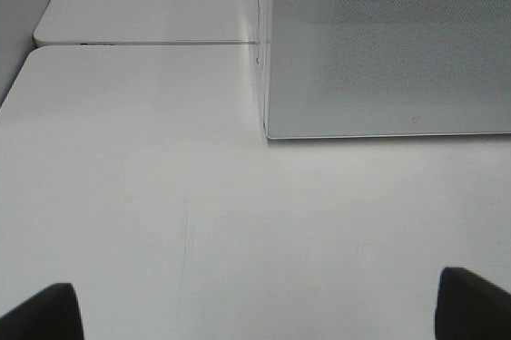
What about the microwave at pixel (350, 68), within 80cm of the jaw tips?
Yes.

